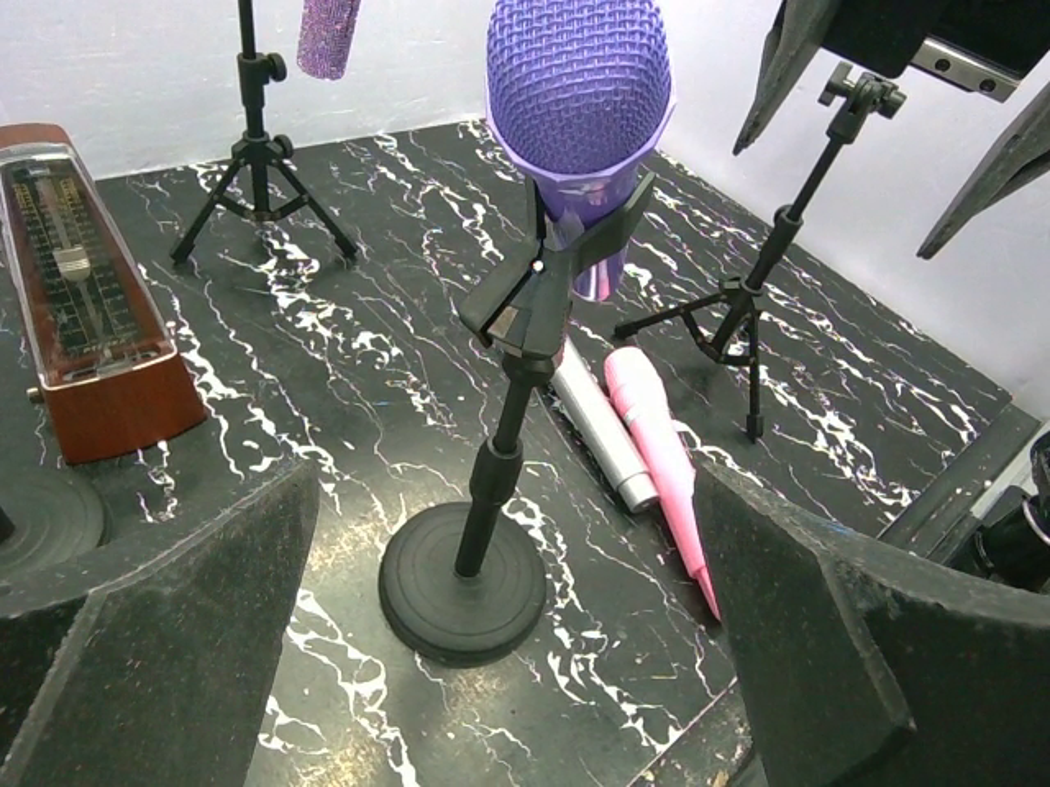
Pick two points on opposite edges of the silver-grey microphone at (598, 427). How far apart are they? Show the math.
Actual size: about 3.3 cm
Endpoints: (583, 437), (618, 416)
Size in pixels = sqrt((618 - 583)^2 + (437 - 416)^2) = 41 px
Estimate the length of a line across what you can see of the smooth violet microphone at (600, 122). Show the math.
Actual size: about 4.6 cm
Endpoints: (489, 122), (666, 122)
Size in pixels = 666 - 489 = 177 px
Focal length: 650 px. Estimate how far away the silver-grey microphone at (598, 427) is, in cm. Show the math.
Distance = focal length * actual size / size in pixels = 650 * 3.3 / 41 = 52.3 cm
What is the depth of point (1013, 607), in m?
0.066
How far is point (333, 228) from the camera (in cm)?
61.7
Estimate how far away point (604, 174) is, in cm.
16.5
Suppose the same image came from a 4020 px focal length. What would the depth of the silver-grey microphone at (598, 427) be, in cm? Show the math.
Distance = focal length * actual size / size in pixels = 4020 * 3.3 / 41 = 323.6 cm
